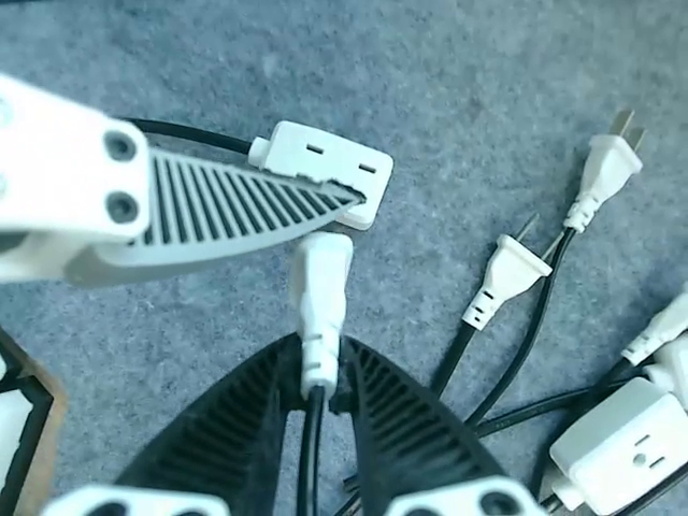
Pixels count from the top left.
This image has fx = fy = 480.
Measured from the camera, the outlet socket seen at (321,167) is 19cm away.
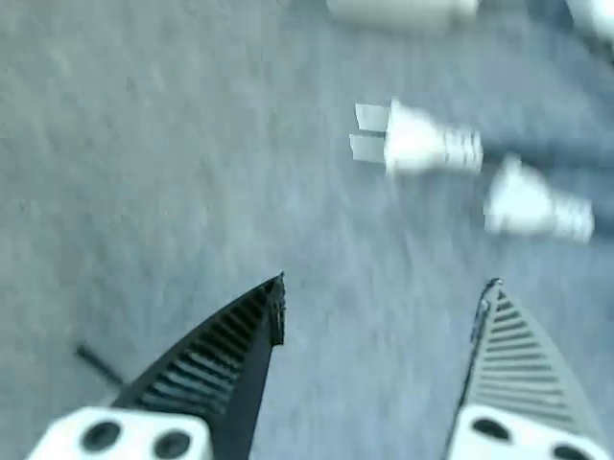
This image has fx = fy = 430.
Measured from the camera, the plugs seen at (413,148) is 19cm away.
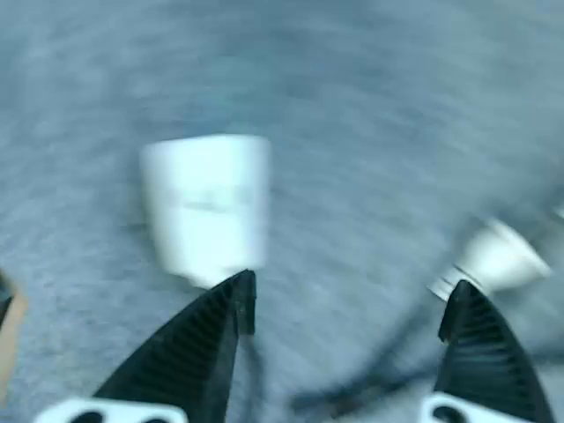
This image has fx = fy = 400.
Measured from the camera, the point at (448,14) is 14cm away.
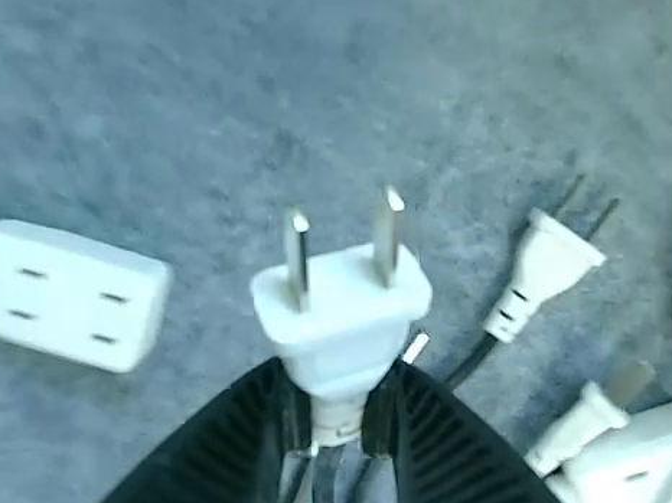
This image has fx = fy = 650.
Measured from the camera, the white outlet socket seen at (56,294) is 18cm away.
